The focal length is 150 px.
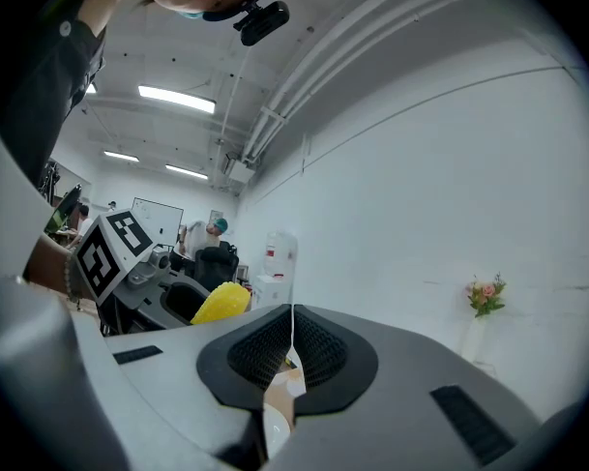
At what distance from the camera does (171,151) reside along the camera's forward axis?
3.019m

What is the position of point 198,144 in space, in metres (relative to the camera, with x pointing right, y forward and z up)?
(-2.404, 2.905, 2.265)

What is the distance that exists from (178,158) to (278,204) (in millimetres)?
3869

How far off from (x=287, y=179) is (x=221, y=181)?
3347mm

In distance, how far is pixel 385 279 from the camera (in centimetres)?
69.5

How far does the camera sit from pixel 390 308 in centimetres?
63.4

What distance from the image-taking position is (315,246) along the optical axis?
124.3 centimetres

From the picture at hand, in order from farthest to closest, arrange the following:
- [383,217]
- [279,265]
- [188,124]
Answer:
[188,124]
[279,265]
[383,217]

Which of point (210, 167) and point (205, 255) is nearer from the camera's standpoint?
point (205, 255)

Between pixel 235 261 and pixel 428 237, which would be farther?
pixel 235 261

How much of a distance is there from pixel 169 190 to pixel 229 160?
256.4 centimetres

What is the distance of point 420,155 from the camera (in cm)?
59.2

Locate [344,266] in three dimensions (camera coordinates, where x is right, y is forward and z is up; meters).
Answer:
(0.341, 0.948, -0.211)

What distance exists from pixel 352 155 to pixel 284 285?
1.314 meters

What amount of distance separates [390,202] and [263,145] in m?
2.166

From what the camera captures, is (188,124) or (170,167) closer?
(188,124)

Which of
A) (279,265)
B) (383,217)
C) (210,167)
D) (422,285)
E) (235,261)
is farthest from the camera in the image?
(210,167)

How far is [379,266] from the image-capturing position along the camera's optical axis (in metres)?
0.741

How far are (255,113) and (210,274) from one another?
2842mm

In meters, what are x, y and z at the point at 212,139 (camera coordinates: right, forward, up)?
(-1.927, 2.771, 2.229)

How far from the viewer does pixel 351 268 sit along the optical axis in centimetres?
90.0

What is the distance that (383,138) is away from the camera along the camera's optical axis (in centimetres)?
80.2

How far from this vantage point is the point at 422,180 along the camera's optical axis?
587 millimetres
